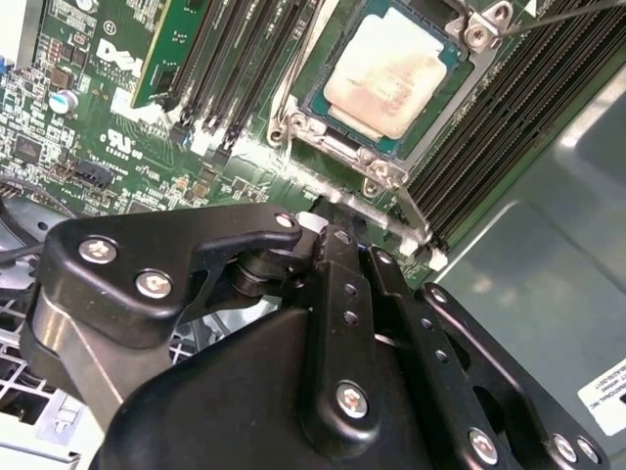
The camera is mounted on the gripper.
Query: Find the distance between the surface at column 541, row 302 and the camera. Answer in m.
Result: 0.161
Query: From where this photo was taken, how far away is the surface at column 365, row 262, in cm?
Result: 13.0
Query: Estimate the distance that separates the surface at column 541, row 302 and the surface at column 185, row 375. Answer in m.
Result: 0.154
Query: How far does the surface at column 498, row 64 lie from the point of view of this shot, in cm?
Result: 17.0
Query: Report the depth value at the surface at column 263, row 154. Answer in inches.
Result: 7.5
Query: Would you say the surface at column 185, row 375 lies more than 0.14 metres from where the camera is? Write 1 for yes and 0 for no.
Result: 0
